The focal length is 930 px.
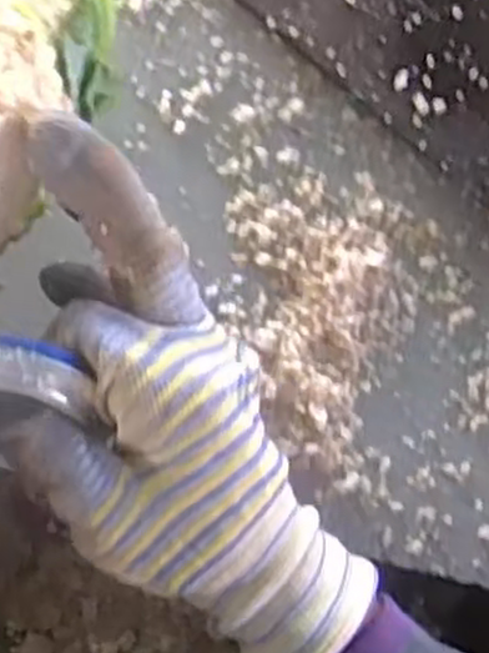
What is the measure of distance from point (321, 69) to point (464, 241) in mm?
98

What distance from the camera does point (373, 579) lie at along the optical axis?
29.8cm

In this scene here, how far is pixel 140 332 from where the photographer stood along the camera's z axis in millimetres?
268

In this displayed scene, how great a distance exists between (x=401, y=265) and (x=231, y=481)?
0.588 feet

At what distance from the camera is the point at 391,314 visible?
411 mm

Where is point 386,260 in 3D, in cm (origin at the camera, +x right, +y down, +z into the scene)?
(6.2, -2.8, 41.3)

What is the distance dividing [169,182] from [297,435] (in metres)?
0.12

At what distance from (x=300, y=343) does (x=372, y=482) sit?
0.07 m

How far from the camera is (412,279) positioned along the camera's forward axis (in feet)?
1.36

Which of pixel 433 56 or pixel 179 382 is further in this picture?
pixel 433 56

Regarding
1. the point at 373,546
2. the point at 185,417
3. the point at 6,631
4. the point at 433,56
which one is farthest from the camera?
the point at 6,631

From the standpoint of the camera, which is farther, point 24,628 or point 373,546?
point 24,628

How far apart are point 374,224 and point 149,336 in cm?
17.9

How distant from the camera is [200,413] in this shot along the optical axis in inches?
10.32

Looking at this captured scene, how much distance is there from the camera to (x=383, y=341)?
408 mm

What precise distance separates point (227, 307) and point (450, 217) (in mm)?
108

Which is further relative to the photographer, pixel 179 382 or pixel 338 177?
pixel 338 177

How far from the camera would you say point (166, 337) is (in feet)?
0.89

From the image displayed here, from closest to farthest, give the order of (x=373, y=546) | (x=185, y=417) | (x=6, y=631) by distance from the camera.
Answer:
(x=185, y=417) < (x=373, y=546) < (x=6, y=631)

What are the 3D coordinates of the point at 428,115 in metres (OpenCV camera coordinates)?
(0.081, -0.091, 0.422)

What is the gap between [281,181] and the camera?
41.9 centimetres

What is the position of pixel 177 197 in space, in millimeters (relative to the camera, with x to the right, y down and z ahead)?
(-28, -54, 412)

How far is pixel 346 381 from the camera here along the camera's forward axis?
1.315ft
